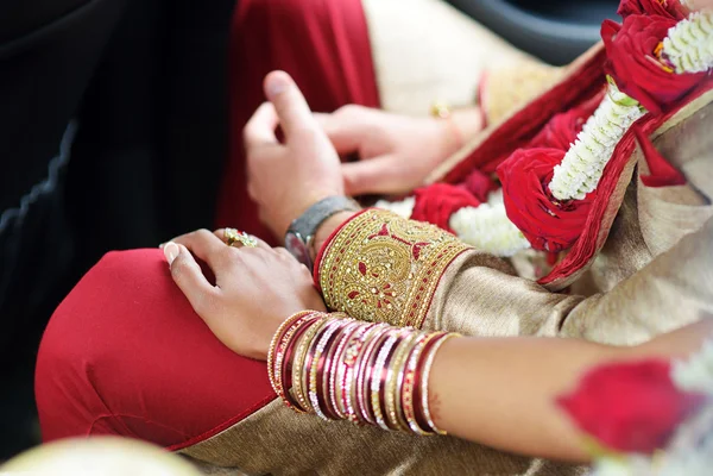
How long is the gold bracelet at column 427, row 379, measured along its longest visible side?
About 6.3 cm, I think.
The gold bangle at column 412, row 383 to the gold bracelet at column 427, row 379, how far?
Around 1.1 cm, point to point.
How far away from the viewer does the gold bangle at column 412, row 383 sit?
Roughly 78.8 cm.
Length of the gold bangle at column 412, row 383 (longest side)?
6.4 cm.
